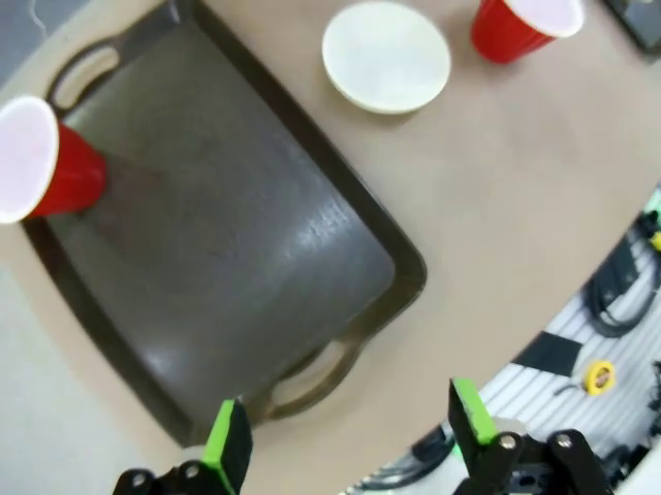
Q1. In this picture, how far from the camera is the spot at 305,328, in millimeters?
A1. 333 mm

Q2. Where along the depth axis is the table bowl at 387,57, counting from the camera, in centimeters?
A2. 29.0 cm

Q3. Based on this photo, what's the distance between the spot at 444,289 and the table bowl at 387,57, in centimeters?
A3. 21.8 cm

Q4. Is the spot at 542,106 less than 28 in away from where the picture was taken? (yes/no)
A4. yes

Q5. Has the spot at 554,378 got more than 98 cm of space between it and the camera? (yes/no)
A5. no

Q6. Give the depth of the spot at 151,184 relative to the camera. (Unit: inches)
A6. 12.6 in

